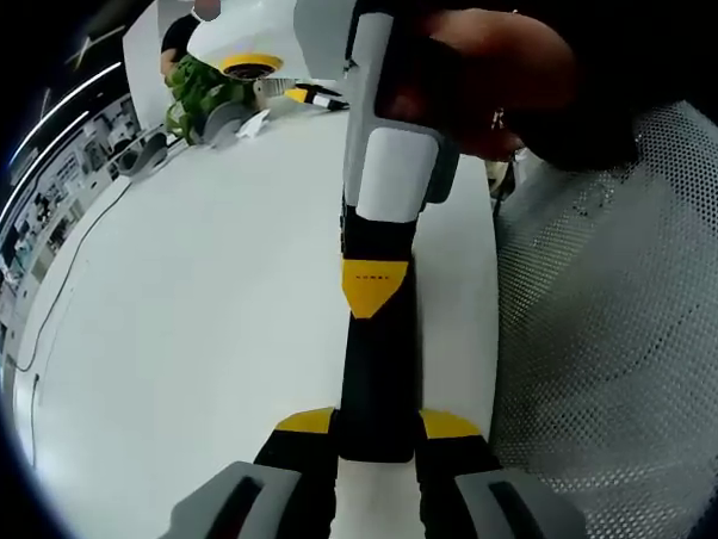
Q1. Work out which of pixel x=224, y=413 and pixel x=259, y=105 is closer to the camera.
A1. pixel x=224, y=413

Q2. If I drew a straight line from pixel x=490, y=246 to pixel x=262, y=260, how long would it be?
A2. 17.9 centimetres

Q3. Is pixel x=249, y=394 further away from the camera than pixel x=262, y=260?
A3. no

Q4. Pixel x=277, y=97 or pixel x=490, y=246: which one is farther away from the camera?
A4. pixel x=277, y=97

Q5. Is the camera more than 36 centimetres away from pixel x=509, y=236?
A5. no

Q6. how far between pixel x=224, y=413 and pixel x=277, y=97
A6. 63.4 centimetres

